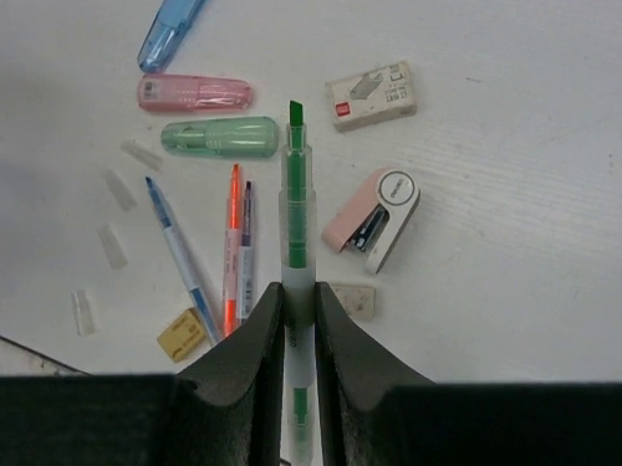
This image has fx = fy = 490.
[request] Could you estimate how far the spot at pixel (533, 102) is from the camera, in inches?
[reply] 12.0 inches
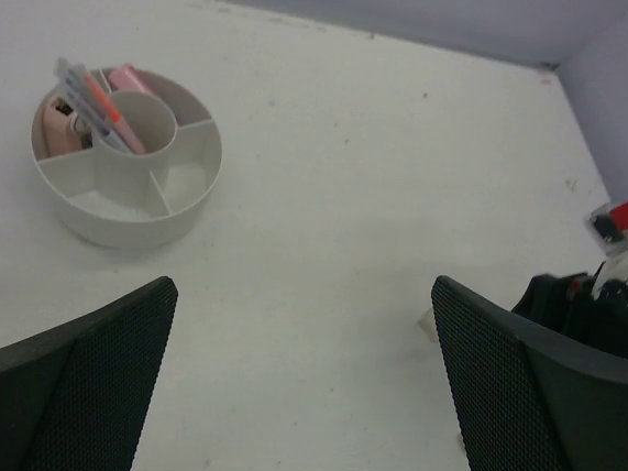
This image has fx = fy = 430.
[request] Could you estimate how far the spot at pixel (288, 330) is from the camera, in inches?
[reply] 17.5 inches
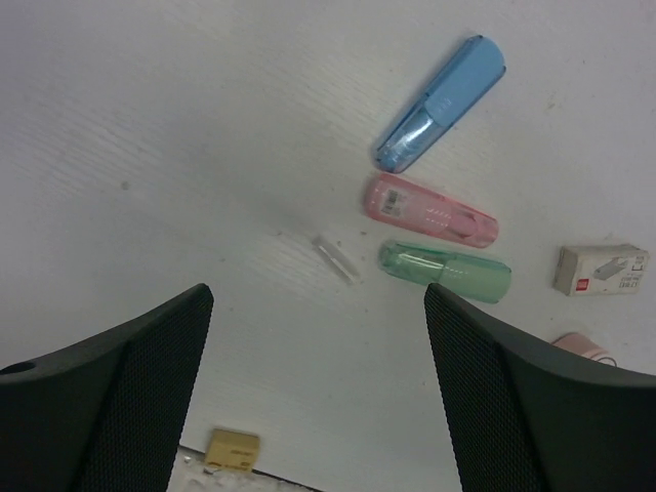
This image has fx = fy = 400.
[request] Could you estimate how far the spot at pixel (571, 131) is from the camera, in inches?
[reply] 9.7 inches
